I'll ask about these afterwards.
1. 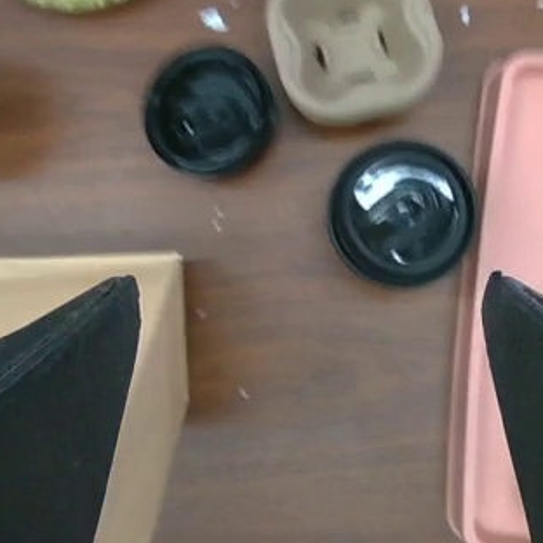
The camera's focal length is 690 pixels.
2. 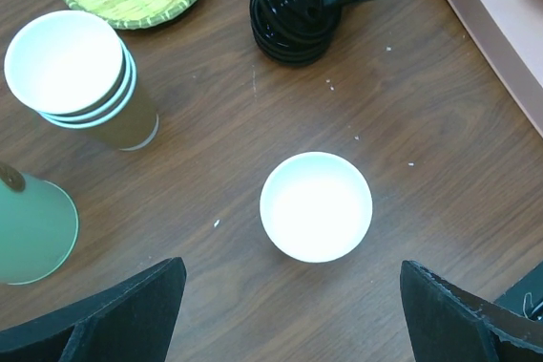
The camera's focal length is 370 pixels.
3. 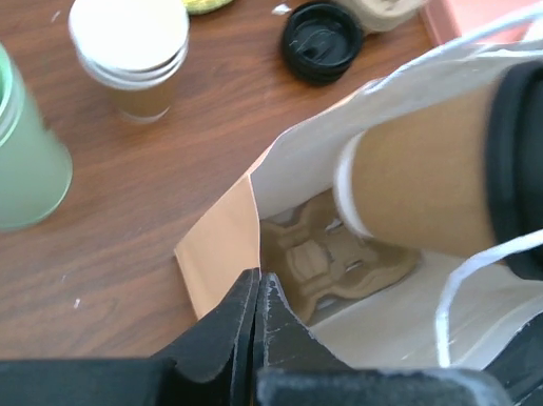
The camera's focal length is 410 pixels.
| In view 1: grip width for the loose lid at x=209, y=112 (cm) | 9.3 |
